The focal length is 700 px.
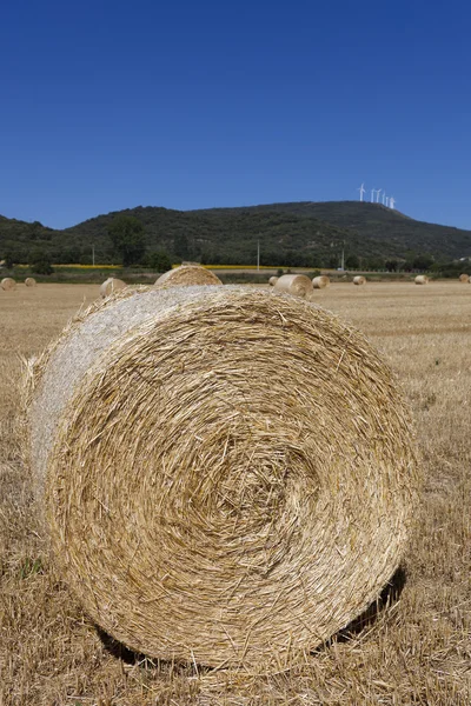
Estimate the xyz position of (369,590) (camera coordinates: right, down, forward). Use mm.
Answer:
(687, 1220, 3578)

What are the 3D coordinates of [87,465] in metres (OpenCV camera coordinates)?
(-0.67, 0.51, 3.15)

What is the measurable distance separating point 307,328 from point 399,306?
20.1m

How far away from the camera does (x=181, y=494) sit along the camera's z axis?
331 cm

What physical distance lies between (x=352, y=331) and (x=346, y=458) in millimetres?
649

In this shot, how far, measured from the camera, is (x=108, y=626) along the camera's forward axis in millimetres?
3219

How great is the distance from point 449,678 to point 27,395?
108 inches

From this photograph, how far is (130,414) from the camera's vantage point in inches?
125

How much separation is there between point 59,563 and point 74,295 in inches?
1074

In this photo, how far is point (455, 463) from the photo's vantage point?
6082 mm

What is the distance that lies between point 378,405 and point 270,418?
575mm

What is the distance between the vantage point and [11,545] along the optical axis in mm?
4539

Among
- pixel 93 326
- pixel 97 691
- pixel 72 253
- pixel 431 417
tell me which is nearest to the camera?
pixel 97 691

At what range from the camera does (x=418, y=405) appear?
323 inches

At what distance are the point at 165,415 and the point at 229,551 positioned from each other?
2.48ft

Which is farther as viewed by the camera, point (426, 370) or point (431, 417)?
point (426, 370)

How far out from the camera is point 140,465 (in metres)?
3.24

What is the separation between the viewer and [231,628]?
11.2 feet

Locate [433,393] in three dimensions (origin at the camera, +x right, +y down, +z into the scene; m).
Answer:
(2.46, 0.50, 8.62)

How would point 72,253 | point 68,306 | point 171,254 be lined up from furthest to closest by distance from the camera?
1. point 171,254
2. point 72,253
3. point 68,306

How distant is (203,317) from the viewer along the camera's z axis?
3.23 m

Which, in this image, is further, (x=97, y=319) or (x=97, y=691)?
(x=97, y=319)
